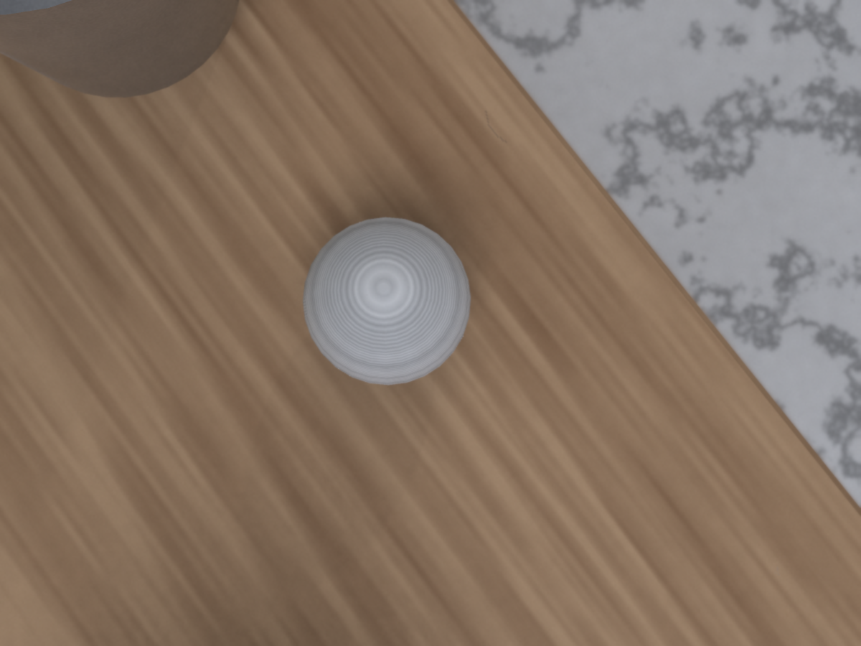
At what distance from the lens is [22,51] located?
24.9 cm

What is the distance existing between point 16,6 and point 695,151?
1.016 meters

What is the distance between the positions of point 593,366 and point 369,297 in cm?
6.9

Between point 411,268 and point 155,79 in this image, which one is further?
point 155,79

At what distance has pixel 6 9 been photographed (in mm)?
215

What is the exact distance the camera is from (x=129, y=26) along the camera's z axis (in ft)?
0.801

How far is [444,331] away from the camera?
26.4 centimetres

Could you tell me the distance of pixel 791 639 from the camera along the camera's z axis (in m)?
0.286

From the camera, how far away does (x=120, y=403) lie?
0.963 ft

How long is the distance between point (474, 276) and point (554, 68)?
920mm

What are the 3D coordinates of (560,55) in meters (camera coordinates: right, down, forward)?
(0.132, -0.271, 1.178)

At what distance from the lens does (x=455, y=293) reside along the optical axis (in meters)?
0.265

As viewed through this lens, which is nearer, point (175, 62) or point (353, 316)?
point (353, 316)

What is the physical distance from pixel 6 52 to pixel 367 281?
9.4cm

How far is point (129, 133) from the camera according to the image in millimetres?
303

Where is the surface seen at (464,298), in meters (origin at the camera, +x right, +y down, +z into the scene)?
(0.008, -0.006, 0.269)
